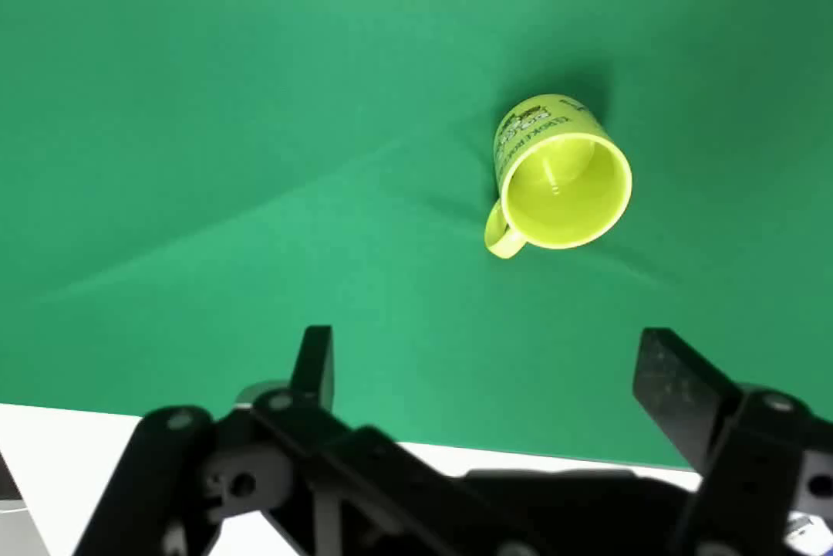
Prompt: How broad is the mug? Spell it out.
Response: Nine centimetres

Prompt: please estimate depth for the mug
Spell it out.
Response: Forty-six centimetres

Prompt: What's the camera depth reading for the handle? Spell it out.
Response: Forty-three centimetres

